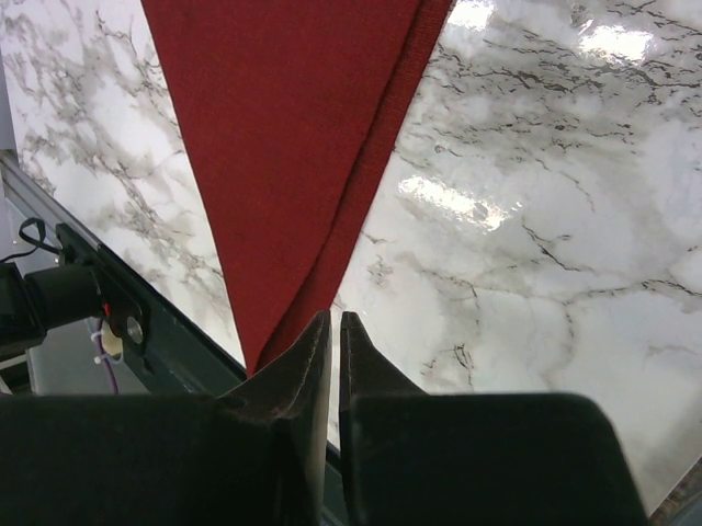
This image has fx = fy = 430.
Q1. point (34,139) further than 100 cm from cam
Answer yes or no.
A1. No.

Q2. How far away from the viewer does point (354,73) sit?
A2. 21.0 cm.

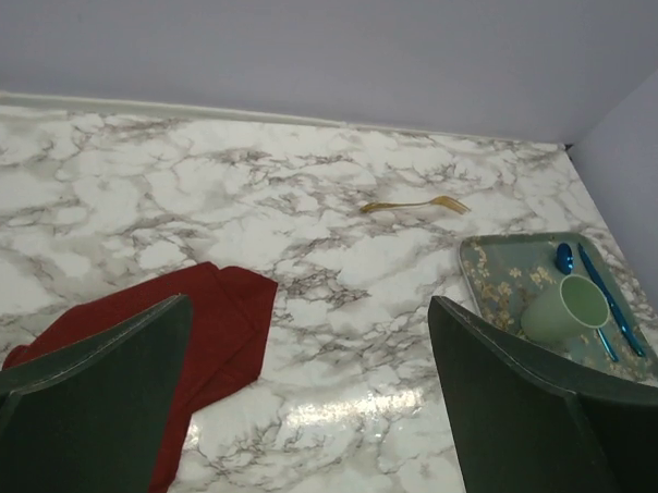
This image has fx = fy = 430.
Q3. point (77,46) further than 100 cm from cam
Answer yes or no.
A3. No.

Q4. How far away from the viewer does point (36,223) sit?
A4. 53.0 cm.

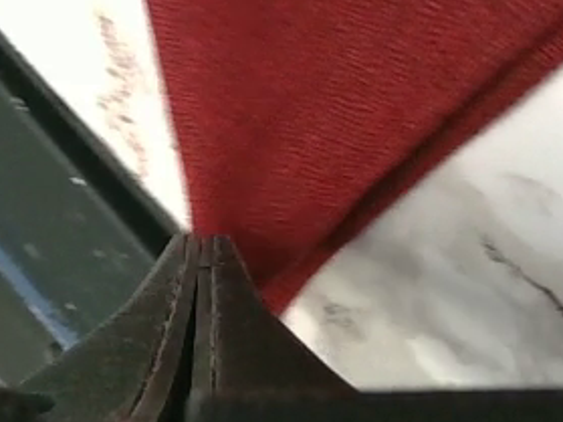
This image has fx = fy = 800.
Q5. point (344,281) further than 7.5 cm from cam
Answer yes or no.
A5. Yes.

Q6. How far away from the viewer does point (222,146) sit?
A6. 15.2 cm.

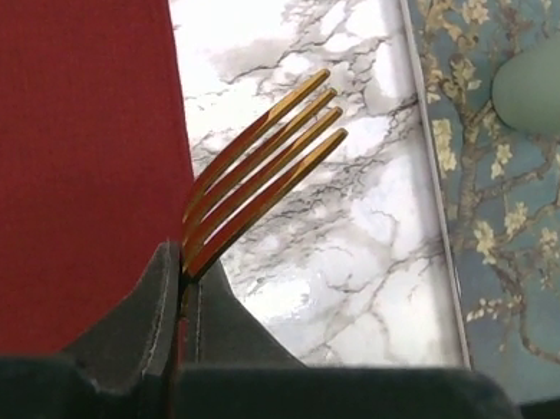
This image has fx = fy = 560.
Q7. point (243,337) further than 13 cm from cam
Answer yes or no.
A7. No.

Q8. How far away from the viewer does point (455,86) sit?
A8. 42.2 cm.

